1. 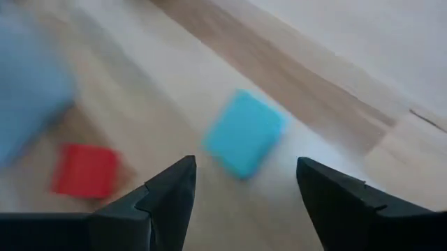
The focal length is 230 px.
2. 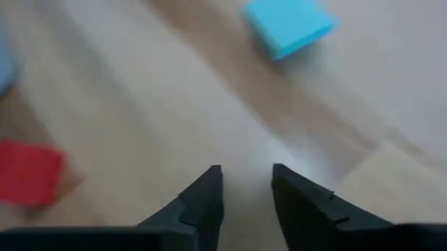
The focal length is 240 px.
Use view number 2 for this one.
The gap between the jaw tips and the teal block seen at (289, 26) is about 3 in.
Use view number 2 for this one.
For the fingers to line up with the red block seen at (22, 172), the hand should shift 5 in to the left.
